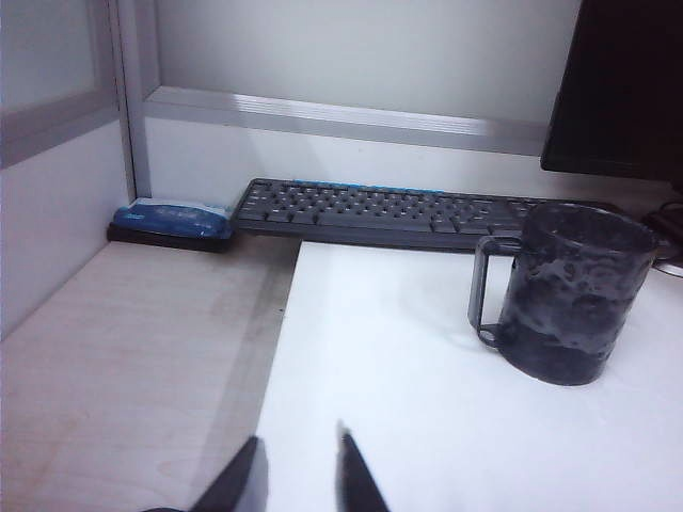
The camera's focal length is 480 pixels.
Can you tell how far the black keyboard at column 395, row 208 is from the camera? Answer: 51.1 cm.
The surface at column 495, row 191 — depth? Answer: 59.0 cm.
What is the depth value of the surface at column 74, row 78? Answer: 44.4 cm.
Give me the depth of the surface at column 18, row 235. Answer: 38.7 cm.
The surface at column 375, row 358 is less than 40 cm from camera, true? Answer yes or no. Answer: Yes.
Is it the case that the surface at column 401, row 411 is closer to the camera than the surface at column 95, row 233? Answer yes or no. Answer: Yes.
Report the point-to-point distance between the black keyboard at column 395, row 208 and the surface at column 74, row 78. Answer: 32.7 cm.
How far away from the viewer does the surface at column 336, row 256 sit? Answer: 44.6 cm.
